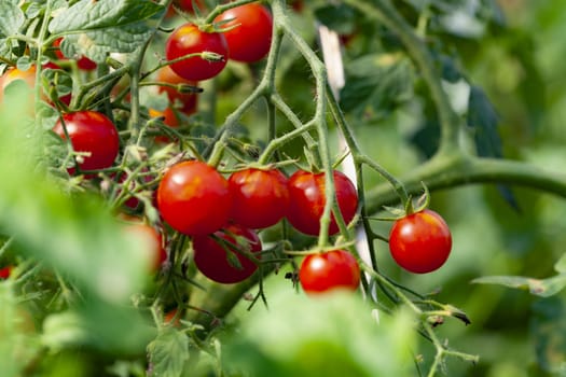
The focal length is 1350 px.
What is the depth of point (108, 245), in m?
0.356
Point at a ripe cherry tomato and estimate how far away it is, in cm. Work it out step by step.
Position in the image: (194, 198)
Opposite edges: (167, 170), (220, 227)
Size in pixels = sqrt((220 - 167)^2 + (227 - 170)^2) = 78 px
True size ≈ 2.8 cm
Depth = focal length * true size / size in pixels = 1350 * 2.8 / 78 = 48.5 cm
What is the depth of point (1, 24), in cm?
51.4
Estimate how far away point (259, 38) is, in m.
0.638
